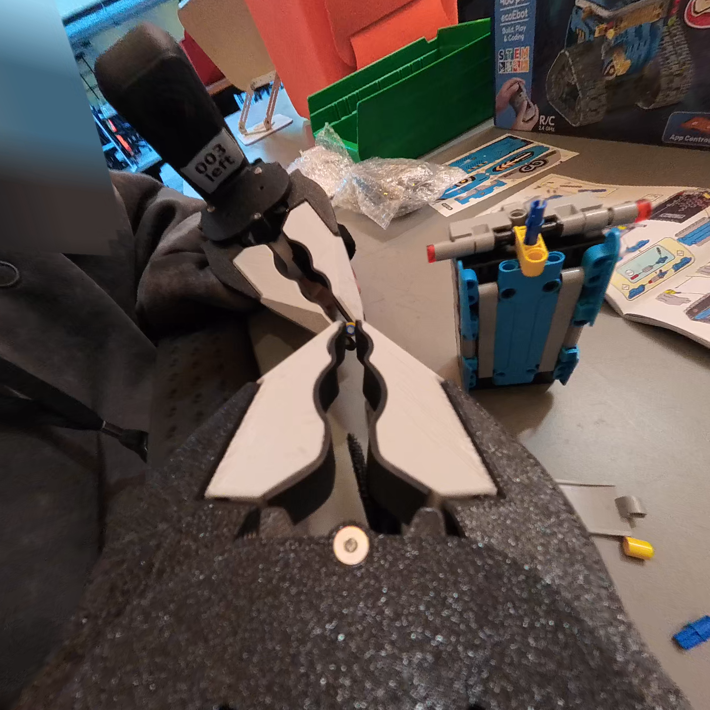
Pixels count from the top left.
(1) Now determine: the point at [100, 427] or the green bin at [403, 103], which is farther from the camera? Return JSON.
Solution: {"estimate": "green bin at [403, 103]"}
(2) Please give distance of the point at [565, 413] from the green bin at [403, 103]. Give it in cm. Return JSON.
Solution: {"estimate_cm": 44.7}
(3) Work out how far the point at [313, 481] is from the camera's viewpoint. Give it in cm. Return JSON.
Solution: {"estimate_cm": 7.0}
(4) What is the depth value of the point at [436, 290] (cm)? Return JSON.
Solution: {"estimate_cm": 27.8}
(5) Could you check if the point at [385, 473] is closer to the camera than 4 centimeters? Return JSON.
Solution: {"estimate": false}
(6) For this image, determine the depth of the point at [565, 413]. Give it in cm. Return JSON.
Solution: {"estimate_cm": 18.0}
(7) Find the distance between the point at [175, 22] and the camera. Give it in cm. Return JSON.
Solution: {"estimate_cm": 375.5}
